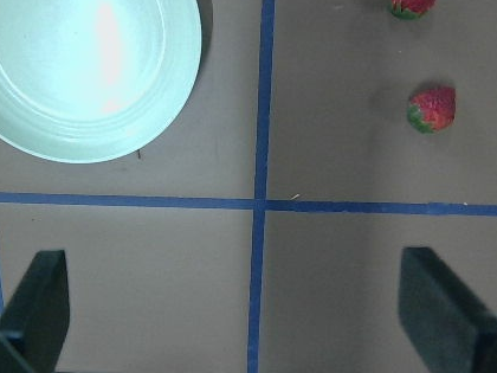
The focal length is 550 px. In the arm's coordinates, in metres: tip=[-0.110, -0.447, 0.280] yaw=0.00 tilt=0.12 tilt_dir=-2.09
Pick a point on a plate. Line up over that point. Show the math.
Plate: at (69, 26)
Where the gripper would land: (237, 64)
Gap right in the picture ≈ -0.128 m
Gap up in the picture ≈ 0.030 m
Picture right, in the arm's axes = (cos(yaw), sin(yaw)) = (cos(0.00), sin(0.00)) = (1.000, 0.000)
Picture up, in the arm's axes = (-sin(yaw), cos(yaw)) = (0.000, 1.000)
Move = gap right × picture right + gap up × picture up = -0.128 × (1.000, 0.000) + 0.030 × (0.000, 1.000) = (-0.128, 0.030) m
Goal = tip + move = (-0.110, -0.447) + (-0.128, 0.030) = (-0.238, -0.417) m
Length of the move = √((-0.128)² + 0.030²) = 0.131 m
Lined up already (within 0.02 m)? 0.131 ≥ 0.02, so no
